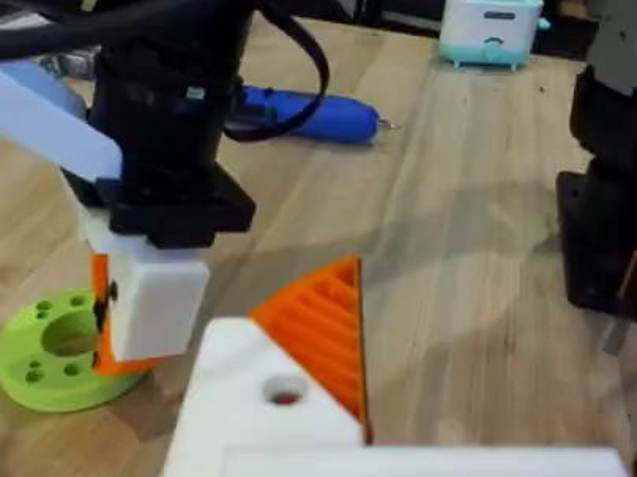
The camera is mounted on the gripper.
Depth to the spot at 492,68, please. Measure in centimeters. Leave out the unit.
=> 81.4
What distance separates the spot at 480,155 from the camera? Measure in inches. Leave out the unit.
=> 23.7
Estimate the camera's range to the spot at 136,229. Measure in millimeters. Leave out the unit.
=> 241
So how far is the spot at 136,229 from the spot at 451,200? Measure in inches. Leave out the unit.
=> 13.8
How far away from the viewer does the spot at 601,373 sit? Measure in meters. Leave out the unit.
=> 0.365
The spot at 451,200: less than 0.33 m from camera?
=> Nope
